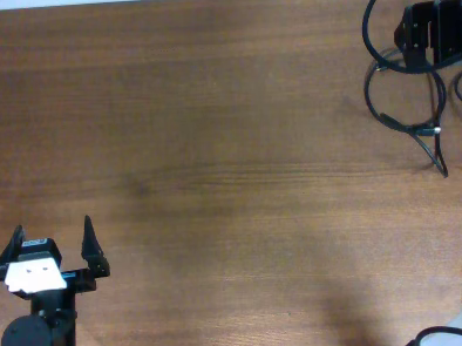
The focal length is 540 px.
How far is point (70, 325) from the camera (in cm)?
69.3
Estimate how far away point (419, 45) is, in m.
0.564
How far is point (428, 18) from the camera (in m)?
0.558
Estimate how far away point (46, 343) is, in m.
0.597
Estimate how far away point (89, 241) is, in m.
0.726
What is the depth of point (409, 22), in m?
0.557
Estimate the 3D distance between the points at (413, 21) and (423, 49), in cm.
3.2
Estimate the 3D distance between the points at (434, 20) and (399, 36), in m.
0.081
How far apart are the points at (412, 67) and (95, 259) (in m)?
0.460
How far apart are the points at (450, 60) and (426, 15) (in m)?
0.053
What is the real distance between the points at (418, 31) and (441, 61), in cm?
4.1
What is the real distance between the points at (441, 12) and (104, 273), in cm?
53.4
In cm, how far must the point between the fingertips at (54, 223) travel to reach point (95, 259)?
9.7
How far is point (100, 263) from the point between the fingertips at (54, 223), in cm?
10.2
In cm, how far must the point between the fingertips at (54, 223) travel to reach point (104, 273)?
10.4
